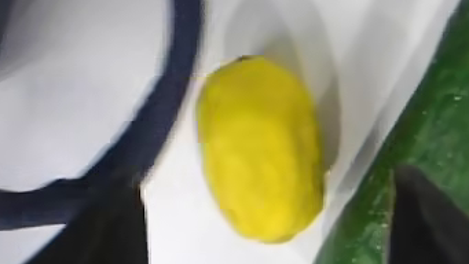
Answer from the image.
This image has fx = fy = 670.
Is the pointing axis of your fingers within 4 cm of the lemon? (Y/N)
N.

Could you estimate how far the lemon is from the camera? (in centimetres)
26.6 cm.

